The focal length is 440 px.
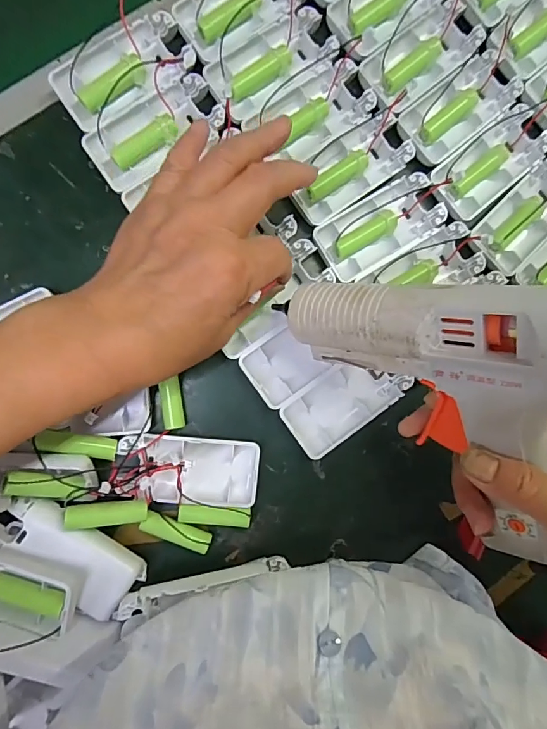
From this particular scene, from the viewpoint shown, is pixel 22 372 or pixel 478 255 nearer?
pixel 22 372

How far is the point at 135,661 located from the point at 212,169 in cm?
24.6

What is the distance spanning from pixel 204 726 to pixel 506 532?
0.191 meters

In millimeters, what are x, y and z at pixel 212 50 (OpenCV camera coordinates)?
(-43, -221, 309)

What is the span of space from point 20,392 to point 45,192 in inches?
7.14

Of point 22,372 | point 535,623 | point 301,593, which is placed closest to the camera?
point 22,372

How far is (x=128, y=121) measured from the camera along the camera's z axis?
0.306 metres

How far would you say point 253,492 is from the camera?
1.003 ft

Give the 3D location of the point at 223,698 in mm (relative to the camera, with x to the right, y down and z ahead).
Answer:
(-25, 167, 220)

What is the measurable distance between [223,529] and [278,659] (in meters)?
0.093

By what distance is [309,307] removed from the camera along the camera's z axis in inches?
10.36

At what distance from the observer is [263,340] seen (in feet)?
1.016

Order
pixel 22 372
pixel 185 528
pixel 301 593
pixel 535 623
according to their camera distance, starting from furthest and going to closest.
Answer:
pixel 535 623, pixel 185 528, pixel 301 593, pixel 22 372

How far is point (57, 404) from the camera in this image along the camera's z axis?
204 millimetres

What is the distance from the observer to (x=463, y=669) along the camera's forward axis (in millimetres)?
235

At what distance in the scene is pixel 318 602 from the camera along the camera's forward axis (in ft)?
0.844

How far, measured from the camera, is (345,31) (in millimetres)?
313

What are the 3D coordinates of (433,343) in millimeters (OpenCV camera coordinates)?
(80, -11, 220)

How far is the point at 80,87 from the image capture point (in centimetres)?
30.1

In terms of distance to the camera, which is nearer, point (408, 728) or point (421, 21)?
point (408, 728)

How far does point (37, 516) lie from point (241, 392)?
0.153 meters

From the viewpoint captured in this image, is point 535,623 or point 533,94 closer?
point 533,94

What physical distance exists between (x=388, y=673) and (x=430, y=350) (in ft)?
0.574
